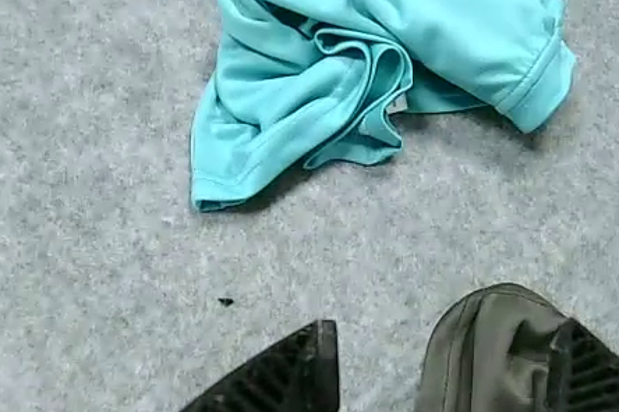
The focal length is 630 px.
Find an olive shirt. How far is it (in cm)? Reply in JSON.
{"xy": [505, 368], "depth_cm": 25.9}
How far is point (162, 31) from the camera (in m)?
0.345
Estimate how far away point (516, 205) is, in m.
0.332
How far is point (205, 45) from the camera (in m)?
0.345
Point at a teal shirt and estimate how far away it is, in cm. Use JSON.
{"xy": [367, 46], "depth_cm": 31.1}
